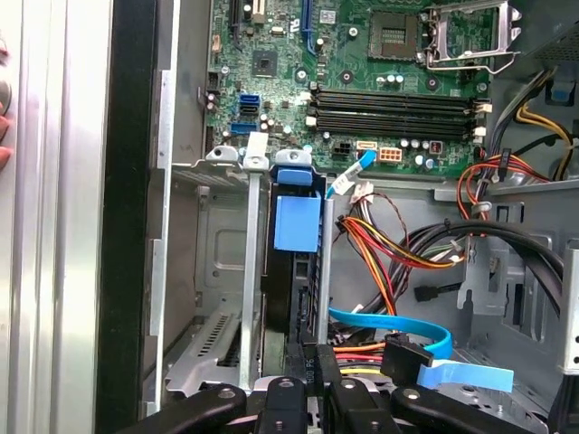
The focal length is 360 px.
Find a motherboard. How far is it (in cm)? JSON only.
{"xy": [328, 76], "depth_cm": 31.1}
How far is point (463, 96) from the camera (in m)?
0.312
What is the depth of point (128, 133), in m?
0.155
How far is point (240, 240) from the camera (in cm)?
32.9
